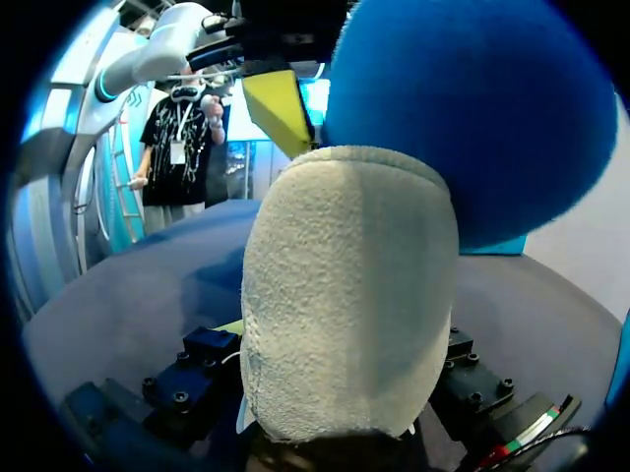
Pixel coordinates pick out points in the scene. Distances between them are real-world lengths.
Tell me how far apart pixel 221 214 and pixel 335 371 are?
0.602 metres

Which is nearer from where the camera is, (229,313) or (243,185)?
(229,313)

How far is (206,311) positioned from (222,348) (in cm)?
13.0

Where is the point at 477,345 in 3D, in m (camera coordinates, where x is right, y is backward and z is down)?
(0.134, -0.133, 0.093)

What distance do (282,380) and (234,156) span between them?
227.8 cm

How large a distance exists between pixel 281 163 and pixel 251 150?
1.138 ft

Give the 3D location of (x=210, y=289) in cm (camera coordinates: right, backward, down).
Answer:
(-13.0, -19.7, 5.3)

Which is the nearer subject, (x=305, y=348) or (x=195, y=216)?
(x=305, y=348)

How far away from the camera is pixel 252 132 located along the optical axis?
5.080 ft

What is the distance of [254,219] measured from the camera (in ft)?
1.676

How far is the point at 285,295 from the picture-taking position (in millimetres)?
46

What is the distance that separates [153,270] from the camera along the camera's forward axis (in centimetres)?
20.8

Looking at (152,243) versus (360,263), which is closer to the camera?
(360,263)

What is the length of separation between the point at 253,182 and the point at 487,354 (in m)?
2.254

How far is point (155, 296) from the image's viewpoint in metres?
0.161

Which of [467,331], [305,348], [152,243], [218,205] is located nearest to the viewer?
[305,348]

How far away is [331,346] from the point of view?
4.2 cm

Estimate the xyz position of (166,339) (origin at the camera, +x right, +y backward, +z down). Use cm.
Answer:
(-13.1, -11.6, 8.0)

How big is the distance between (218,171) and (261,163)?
495 mm

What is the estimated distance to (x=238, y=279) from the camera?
0.741 feet

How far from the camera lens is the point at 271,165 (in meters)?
1.996

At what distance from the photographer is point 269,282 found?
4.9 cm

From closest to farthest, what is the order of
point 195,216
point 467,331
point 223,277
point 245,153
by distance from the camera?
point 467,331
point 223,277
point 195,216
point 245,153
